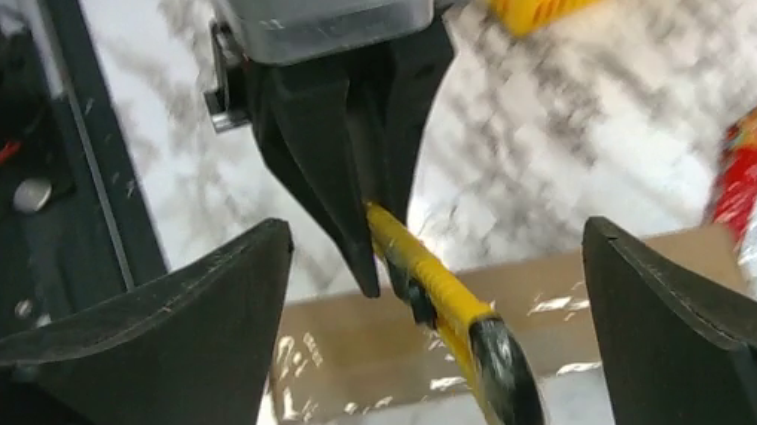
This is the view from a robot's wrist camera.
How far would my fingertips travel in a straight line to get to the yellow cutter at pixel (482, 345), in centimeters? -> 3.0 centimeters.
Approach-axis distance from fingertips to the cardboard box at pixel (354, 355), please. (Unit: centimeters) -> 3.3 centimeters.
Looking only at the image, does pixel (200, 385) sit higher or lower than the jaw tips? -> Lower.
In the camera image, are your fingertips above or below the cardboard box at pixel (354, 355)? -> Above.
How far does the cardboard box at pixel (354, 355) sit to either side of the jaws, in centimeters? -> 4.7 centimeters left.
